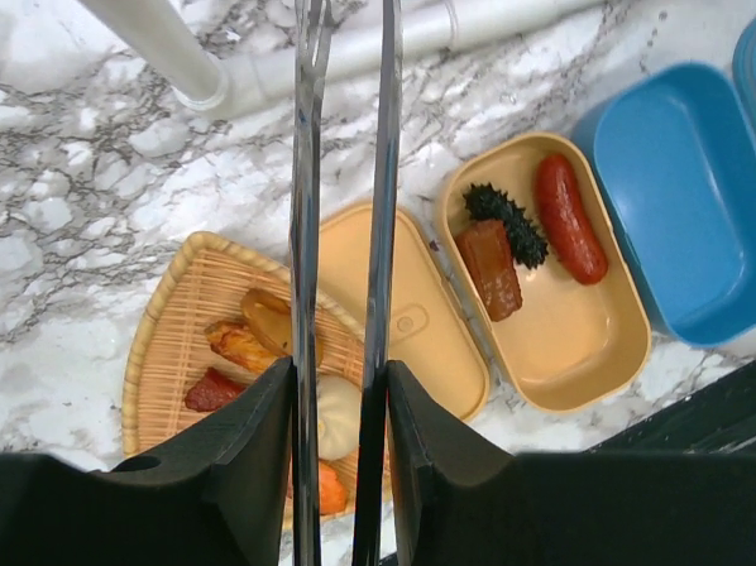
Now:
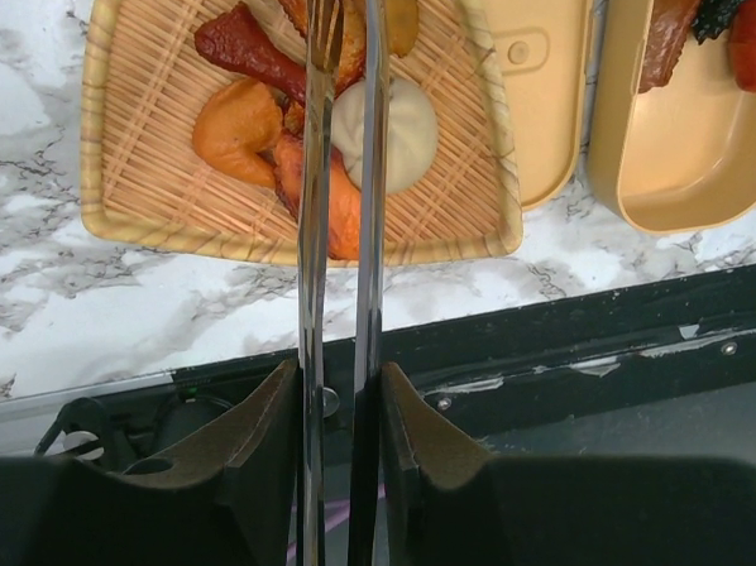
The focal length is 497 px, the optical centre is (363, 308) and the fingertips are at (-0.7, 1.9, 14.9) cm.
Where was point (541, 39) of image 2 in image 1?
[418, 310]
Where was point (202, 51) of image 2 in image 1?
[191, 407]
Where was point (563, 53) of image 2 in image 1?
[438, 311]
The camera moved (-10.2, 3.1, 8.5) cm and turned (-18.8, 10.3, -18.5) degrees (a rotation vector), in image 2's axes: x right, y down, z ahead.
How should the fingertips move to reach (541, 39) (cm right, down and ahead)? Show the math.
Same point in image 1: (418, 310)
Lens distortion: small
With the camera's turn undone = (418, 310) rotated by (18.8, -10.3, 18.5) degrees = (353, 148)
Disparity in x = 353 - 541 = -188 px
Pixels from centre = 353 - 363 = -10 px
Depth = (focal length * move right - pixels from centre * move ahead) / disparity = (497 * (-10.2) - (-10) * 8.5) / (-188) = (-5069.4 - (-85)) / (-188) = -4984.4 / (-188) = 26.5 cm
Right of the camera: about 9.6 cm
Down from the camera: about -14.5 cm
Offset = (right, down, depth) - fingertips = (9.6, -14.5, 26.5) - (-0.7, 1.9, 14.9) = (10.3, -16.4, 11.6) cm
Between the fingers? no
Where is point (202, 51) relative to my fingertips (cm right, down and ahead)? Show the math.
Same point in image 1: (191, 407)
Lens distortion: small
With the camera's turn undone = (191, 407) rotated by (18.8, -10.3, 18.5) degrees = (84, 165)
Disparity in x = 84 - 202 = -118 px
Pixels from centre = 84 - 363 = -279 px
Depth = (focal length * move right - pixels from centre * move ahead) / disparity = (497 * (-10.2) - (-279) * 8.5) / (-118) = (-5069.4 - (-2371.5)) / (-118) = -2697.9 / (-118) = 22.9 cm
Right of the camera: about -7.5 cm
Down from the camera: about -12.0 cm
Offset = (right, down, depth) - fingertips = (-7.5, -12.0, 22.9) - (-0.7, 1.9, 14.9) = (-6.8, -13.9, 8.0) cm
Between the fingers? no
